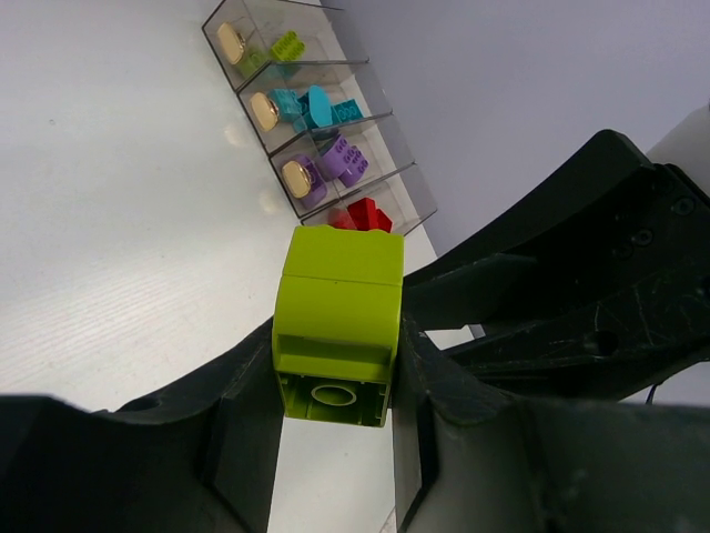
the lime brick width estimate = 3.1 cm
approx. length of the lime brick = 5.7 cm
